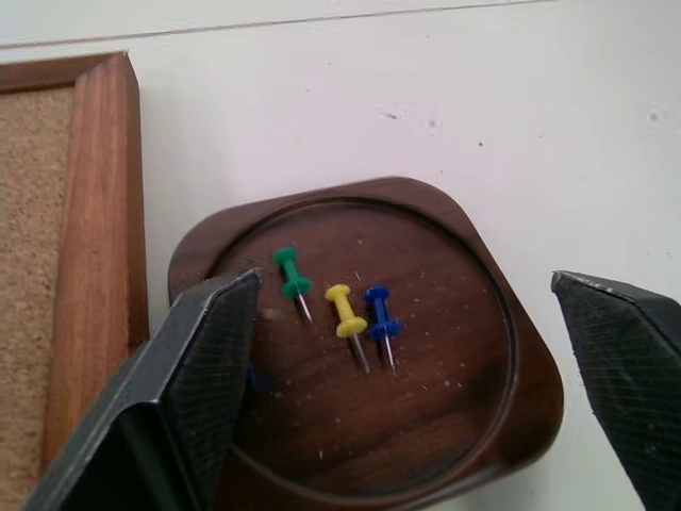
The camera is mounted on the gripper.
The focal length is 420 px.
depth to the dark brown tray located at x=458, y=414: 10.5 centimeters
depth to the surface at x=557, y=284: 9.9 centimeters
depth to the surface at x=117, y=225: 12.4 centimeters
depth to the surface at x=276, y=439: 9.9 centimeters
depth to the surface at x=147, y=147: 16.0 centimeters
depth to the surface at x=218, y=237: 12.7 centimeters
